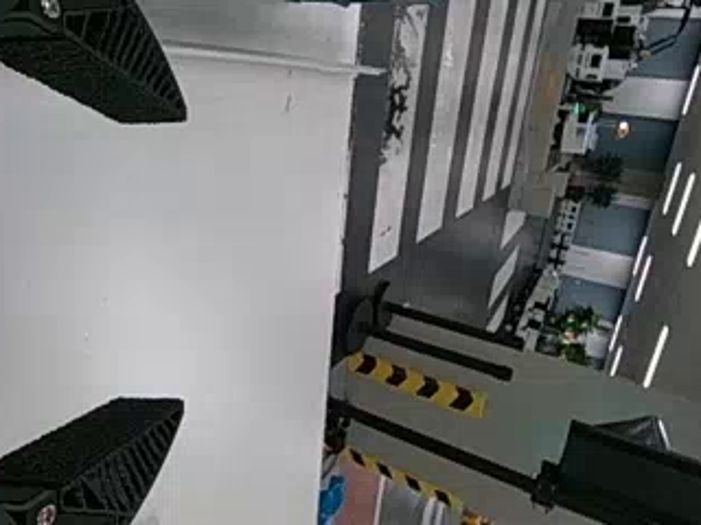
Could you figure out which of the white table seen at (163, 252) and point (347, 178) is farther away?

Point (347, 178).

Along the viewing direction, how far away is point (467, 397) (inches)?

98.0 inches.

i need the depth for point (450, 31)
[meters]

2.923 meters.

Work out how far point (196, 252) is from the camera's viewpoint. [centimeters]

44.0 centimeters.

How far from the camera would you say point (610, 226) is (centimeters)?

1425.4 centimeters.

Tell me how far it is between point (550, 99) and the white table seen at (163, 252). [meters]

7.211 meters.

